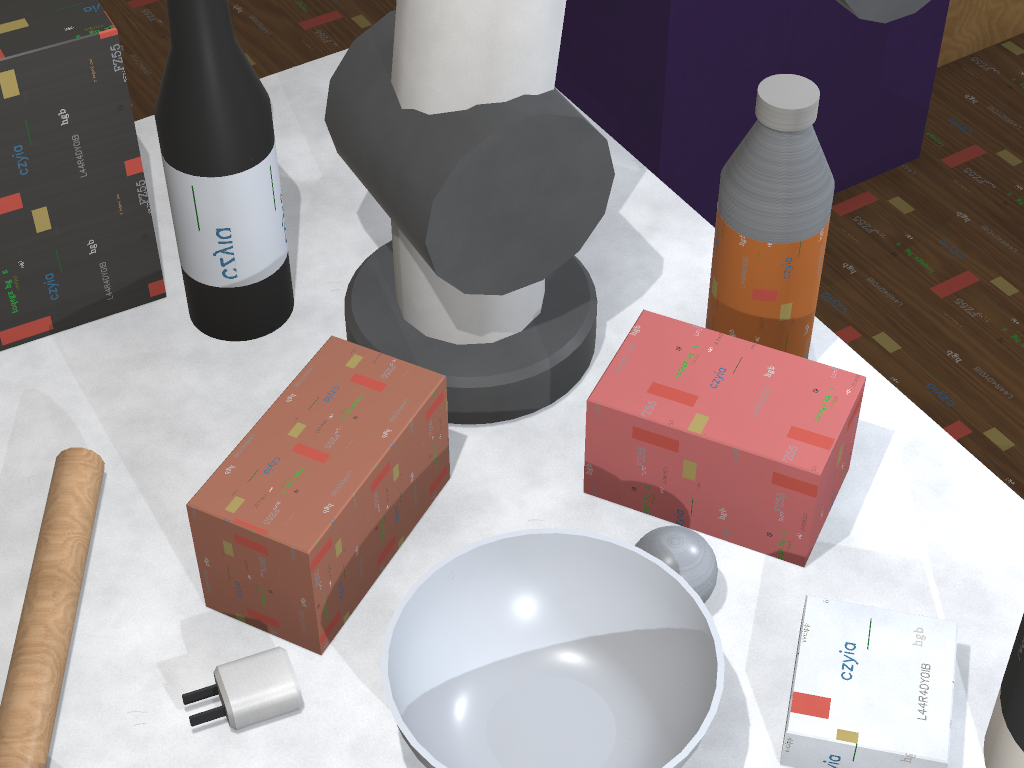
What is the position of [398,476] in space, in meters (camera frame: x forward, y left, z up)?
(0.846, 0.054, -0.044)

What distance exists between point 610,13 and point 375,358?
1.271 m

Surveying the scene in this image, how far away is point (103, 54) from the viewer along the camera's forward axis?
0.894m

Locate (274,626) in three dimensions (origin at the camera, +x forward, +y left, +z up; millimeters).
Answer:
(833, 112, -115)

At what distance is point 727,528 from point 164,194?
1.403 feet

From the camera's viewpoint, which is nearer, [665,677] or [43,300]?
[665,677]

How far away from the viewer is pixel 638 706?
80.0cm

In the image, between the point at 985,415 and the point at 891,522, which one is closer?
the point at 891,522

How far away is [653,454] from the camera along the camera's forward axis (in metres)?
0.862

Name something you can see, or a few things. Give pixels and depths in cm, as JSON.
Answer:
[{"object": "bottle", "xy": [772, 223], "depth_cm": 87.4}, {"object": "box", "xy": [870, 689], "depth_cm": 78.4}]

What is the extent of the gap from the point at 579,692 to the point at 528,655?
3.0 cm

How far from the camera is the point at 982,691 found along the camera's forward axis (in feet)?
2.672

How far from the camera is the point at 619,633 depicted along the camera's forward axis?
81.6 centimetres

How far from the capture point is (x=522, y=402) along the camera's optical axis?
3.057 ft

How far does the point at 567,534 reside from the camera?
80.9 centimetres

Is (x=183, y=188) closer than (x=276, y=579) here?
No

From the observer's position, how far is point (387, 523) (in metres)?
0.852

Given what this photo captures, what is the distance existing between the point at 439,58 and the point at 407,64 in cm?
2.3
